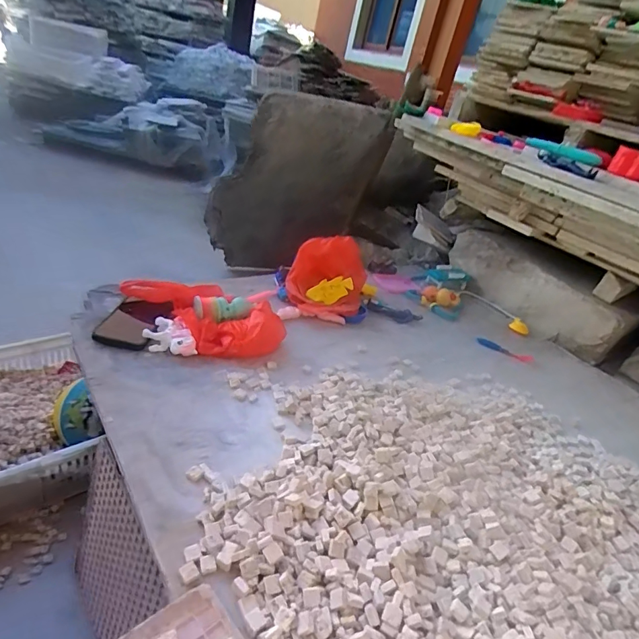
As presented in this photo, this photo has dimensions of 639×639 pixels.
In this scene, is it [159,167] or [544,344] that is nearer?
[544,344]

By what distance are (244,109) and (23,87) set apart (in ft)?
3.313

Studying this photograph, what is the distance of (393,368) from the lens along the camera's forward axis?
838 mm

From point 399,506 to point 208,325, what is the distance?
0.410m

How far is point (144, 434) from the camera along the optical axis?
59.2cm

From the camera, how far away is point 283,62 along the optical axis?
2.119 metres

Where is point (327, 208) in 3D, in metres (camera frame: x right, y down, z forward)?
(0.030, -0.399, 1.650)

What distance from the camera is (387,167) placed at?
1445 mm

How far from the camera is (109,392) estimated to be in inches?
25.06

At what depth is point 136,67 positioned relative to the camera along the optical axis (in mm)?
2023

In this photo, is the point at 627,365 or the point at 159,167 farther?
the point at 159,167

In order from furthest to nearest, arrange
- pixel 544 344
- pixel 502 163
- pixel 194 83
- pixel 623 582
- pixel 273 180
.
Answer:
pixel 194 83
pixel 273 180
pixel 544 344
pixel 502 163
pixel 623 582

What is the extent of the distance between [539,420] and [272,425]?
0.464 meters

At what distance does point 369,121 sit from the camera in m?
1.289

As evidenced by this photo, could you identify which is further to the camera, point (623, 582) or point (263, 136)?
point (263, 136)

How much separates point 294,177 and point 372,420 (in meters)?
1.055

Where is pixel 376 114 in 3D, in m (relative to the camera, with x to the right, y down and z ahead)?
(0.154, -0.558, 1.252)

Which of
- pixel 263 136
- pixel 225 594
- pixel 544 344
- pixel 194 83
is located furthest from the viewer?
pixel 194 83

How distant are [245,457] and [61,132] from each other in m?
2.444

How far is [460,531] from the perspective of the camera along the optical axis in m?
0.508

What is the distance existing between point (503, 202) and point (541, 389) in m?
0.477

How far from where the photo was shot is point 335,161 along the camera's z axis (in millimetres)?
1440

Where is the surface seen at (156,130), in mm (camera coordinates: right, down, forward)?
(-783, -909, 2213)
